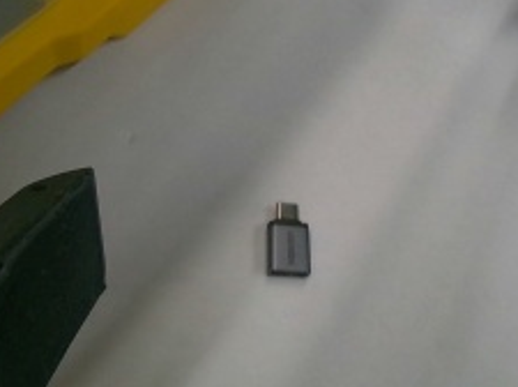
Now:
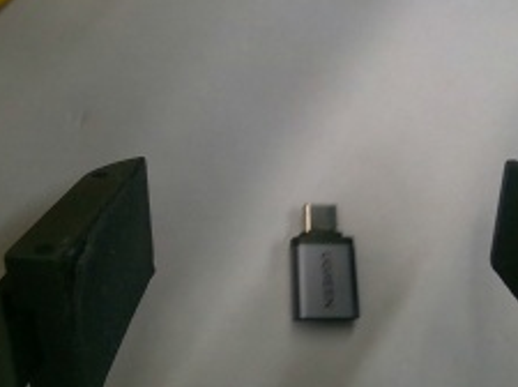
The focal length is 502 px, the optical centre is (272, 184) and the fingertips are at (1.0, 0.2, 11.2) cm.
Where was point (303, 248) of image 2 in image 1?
[275, 227]
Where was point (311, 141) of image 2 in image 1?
[284, 162]
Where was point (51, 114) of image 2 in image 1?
[108, 134]
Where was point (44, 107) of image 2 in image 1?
[104, 130]
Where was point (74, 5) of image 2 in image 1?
[128, 63]
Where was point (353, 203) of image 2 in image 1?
[310, 204]
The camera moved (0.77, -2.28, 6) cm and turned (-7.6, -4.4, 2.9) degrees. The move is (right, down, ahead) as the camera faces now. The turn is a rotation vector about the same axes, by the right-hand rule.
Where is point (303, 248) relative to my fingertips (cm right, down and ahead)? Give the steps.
Match in image 1: (275, 227)
Lens distortion: small
Corrected for the turn = (275, 227) rotated by (7.6, 4.4, -2.9) degrees = (314, 159)
Shift in y = 159 − 248 = -89 px
Pixels from centre = 159 − 184 = -25 px
Depth = (focal length × move down − pixels from centre × move ahead) ÷ shift = (502 × (-2.28) − (-25) × 6) ÷ (-89) = (-1144.56 − (-150)) ÷ (-89) = -994.56 ÷ (-89) = 11.2 cm
Right of the camera = (x − centre x) × depth ÷ focal length = (303 − 272) × 11.2 ÷ 502 = 0.7 cm
Down from the camera = (y − centre y) × depth ÷ focal length = (248 − 184) × 11.2 ÷ 502 = 1.4 cm
From the fingertips = (right, down, depth) − fingertips = (0.7, 1.4, 11.2) − (1.0, 0.2, 11.2) = (-0.3, 1.2, 0.0) cm
Would the fingertips close on that exact spot? maybe
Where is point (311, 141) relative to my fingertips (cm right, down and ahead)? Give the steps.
Match in image 1: (284, 162)
Lens distortion: small
Corrected for the turn = (284, 162) rotated by (7.6, 4.4, -2.9) degrees = (320, 93)
Shift in y = 93 − 141 = -48 px
Pixels from centre = 93 − 184 = -91 px
Depth = (focal length × move down − pixels from centre × move ahead) ÷ shift = (502 × (-2.28) − (-91) × 6) ÷ (-48) = (-1144.56 − (-546)) ÷ (-48) = -598.56 ÷ (-48) = 12.5 cm
Right of the camera = (x − centre x) × depth ÷ focal length = (311 − 272) × 12.5 ÷ 502 = 1.0 cm
Down from the camera = (y − centre y) × depth ÷ focal length = (141 − 184) × 12.5 ÷ 502 = -1.1 cm
From the fingertips = (right, down, depth) − fingertips = (1.0, -1.1, 12.5) − (1.0, 0.2, 11.2) = (0.0, -1.3, 1.3) cm
Would the fingertips close on that exact spot? no
